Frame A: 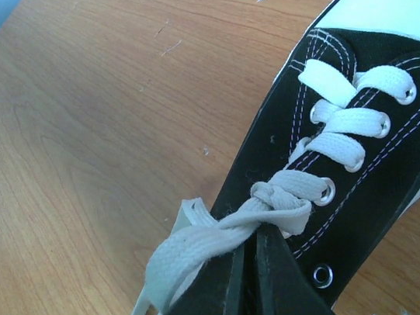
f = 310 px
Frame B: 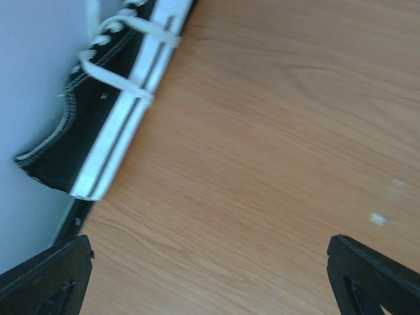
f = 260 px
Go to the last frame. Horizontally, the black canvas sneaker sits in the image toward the left.
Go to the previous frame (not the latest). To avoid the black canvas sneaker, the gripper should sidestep left.
